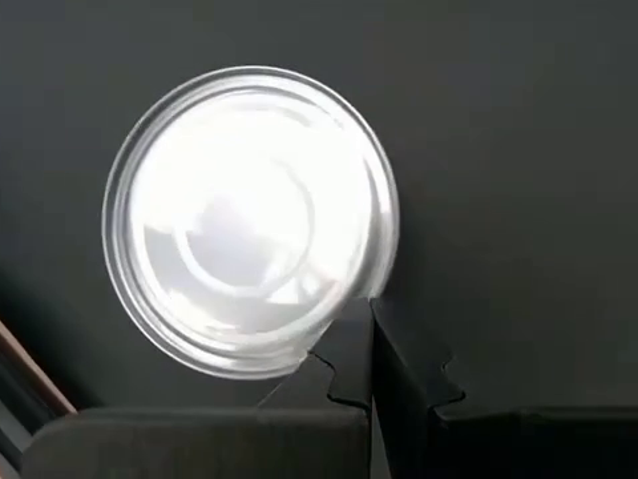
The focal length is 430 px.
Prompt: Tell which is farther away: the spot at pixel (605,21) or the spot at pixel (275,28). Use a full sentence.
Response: Of the spot at pixel (605,21) and the spot at pixel (275,28), the one farther from the camera is the spot at pixel (275,28).

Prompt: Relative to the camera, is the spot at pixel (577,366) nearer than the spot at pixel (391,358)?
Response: No

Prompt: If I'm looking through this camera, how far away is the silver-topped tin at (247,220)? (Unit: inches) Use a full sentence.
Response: The z-distance from the camera to the silver-topped tin at (247,220) is 5.2 inches.

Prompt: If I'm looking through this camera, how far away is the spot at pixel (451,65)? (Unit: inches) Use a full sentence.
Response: The spot at pixel (451,65) is at a depth of 5.7 inches.

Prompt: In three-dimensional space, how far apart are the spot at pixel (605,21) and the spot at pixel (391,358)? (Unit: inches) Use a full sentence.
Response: The 3D distance between the spot at pixel (605,21) and the spot at pixel (391,358) comes to 5.2 inches.

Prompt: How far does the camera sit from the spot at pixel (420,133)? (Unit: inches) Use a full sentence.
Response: The distance between the camera and the spot at pixel (420,133) comes out to 5.7 inches.

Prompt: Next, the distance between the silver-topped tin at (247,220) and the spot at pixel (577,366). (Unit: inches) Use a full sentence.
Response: The silver-topped tin at (247,220) and the spot at pixel (577,366) sit about 4.4 inches from each other.

